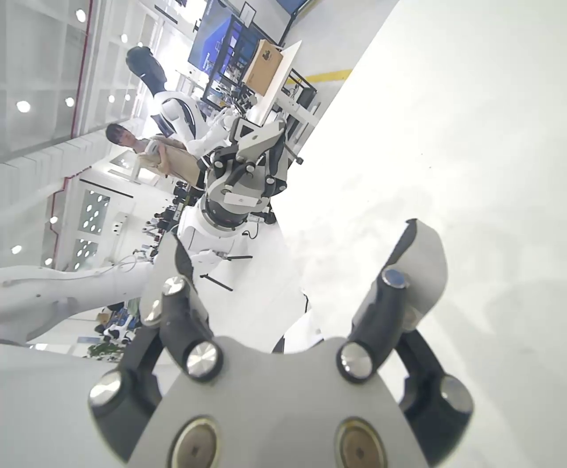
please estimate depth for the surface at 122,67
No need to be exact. 4.06 m.
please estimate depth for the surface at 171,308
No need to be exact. 0.07 m.
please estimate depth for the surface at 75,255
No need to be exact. 4.20 m.
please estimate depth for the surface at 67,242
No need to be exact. 4.07 m.
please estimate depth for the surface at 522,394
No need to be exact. 0.14 m.
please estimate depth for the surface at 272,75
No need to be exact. 1.48 m.
